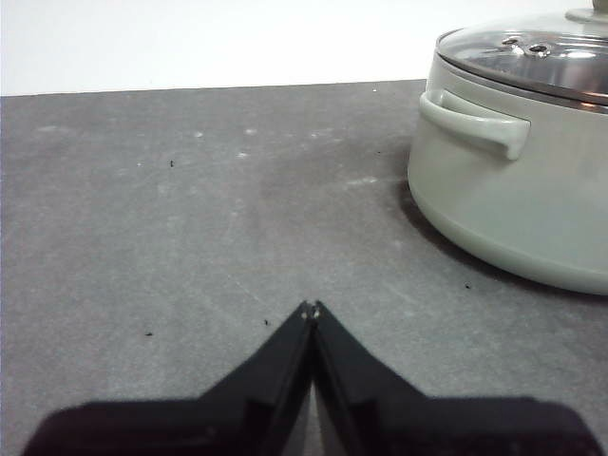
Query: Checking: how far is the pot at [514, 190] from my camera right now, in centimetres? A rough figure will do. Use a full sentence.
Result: The pot at [514, 190] has a depth from the camera of 27 cm.
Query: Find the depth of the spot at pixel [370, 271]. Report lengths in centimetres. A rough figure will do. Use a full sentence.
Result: The spot at pixel [370, 271] appears at a camera distance of 32 cm.
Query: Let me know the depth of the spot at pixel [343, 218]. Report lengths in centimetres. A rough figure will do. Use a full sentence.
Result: The spot at pixel [343, 218] sits 38 cm from the camera.
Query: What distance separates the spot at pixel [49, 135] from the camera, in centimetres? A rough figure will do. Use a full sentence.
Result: Measured from the camera, the spot at pixel [49, 135] is 51 cm away.
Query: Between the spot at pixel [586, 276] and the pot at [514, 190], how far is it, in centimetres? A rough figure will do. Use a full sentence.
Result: Going straight from the pot at [514, 190] to the spot at pixel [586, 276] covers 7 cm.
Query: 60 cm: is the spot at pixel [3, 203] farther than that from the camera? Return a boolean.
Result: False
